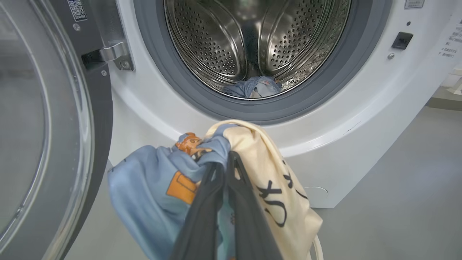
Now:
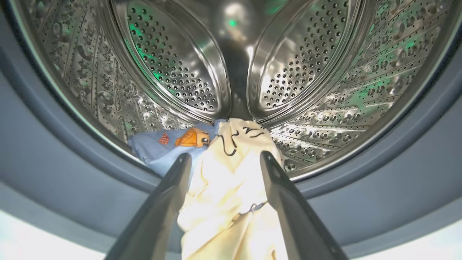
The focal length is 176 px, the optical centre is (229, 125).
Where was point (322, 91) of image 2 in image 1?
[313, 51]
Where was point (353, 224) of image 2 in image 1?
[308, 91]
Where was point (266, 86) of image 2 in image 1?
[272, 51]
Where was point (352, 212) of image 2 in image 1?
[308, 87]
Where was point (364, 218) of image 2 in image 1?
[312, 87]
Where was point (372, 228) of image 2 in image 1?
[315, 89]
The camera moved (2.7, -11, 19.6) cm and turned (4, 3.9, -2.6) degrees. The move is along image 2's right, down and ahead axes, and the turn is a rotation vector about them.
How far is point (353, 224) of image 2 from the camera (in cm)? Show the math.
Match in image 1: (308, 91)
Lens distortion: small
Corrected for the turn = (308, 91) rotated by (-4, -3.9, 2.6) degrees = (294, 108)
Disparity in y = 108 − 224 = -116 px
Pixels from centre = 108 − 125 = -17 px
Depth = (focal length × move down − pixels from centre × move ahead) / disparity = (176 × (-11) − (-17) × 19.6) / (-116) = (-1936 − (-333.2)) / (-116) = -1602.8 / (-116) = 13.8 cm
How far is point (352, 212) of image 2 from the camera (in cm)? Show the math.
Match in image 1: (308, 87)
Lens distortion: small
Corrected for the turn = (308, 87) rotated by (-4, -3.9, 2.6) degrees = (294, 104)
Disparity in y = 104 − 212 = -108 px
Pixels from centre = 104 − 125 = -21 px
Depth = (focal length × move down − pixels from centre × move ahead) / disparity = (176 × (-11) − (-21) × 19.6) / (-108) = (-1936 − (-411.6)) / (-108) = -1524.4 / (-108) = 14.1 cm
